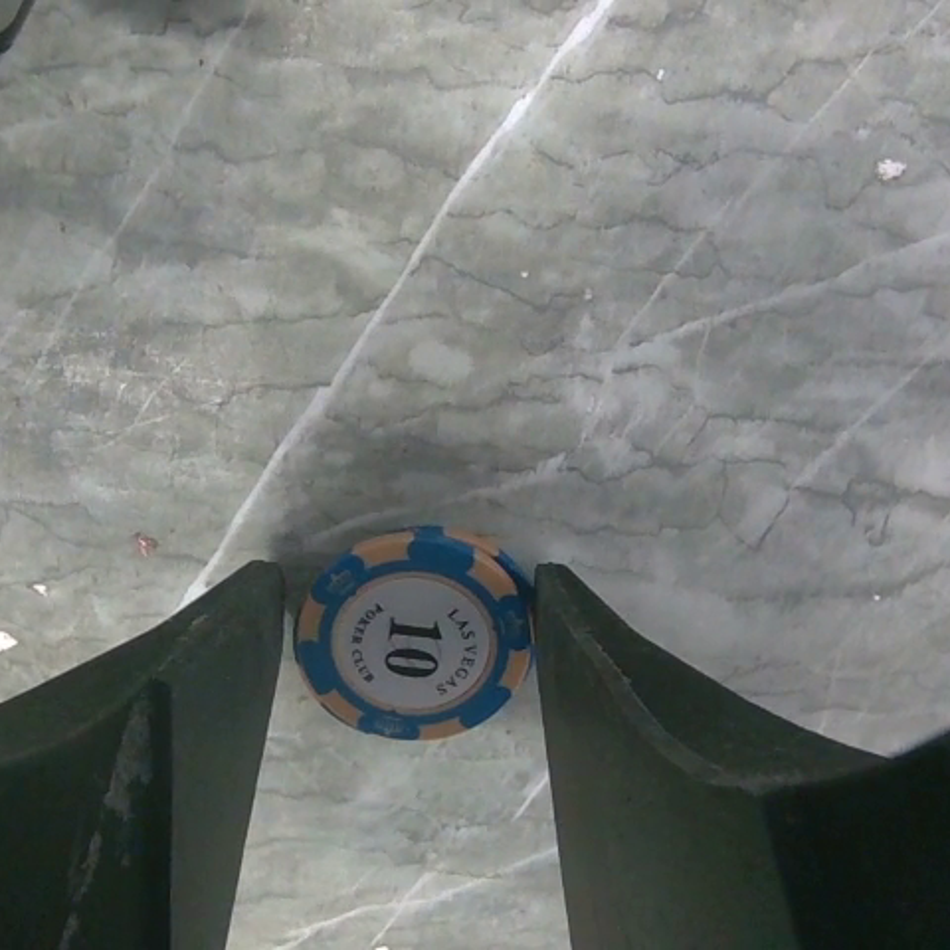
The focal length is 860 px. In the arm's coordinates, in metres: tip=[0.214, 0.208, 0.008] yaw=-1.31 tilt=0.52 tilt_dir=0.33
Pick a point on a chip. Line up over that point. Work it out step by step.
Chip: at (410, 648)
Where the gripper would land: (401, 578)
Offset right in the picture ≈ 0.002 m
Offset up in the picture ≈ -0.010 m
Picture right, in the arm's axes = (cos(yaw), sin(yaw)) = (cos(-1.31), sin(-1.31)) = (0.258, -0.966)
Picture up, in the arm's axes = (-sin(yaw), cos(yaw)) = (0.966, 0.258)
Move = offset right × picture right + offset up × picture up = 0.002 × (0.258, -0.966) + (-0.010) × (0.966, 0.258) = (-0.009, -0.005) m
New position = tip + move = (0.214, 0.208) + (-0.009, -0.005) = (0.205, 0.203) m
Length of the move = √((-0.009)² + (-0.005)²) = 0.010 m
Lined up already (within 0.02 m)? 0.010 < 0.02, so yes
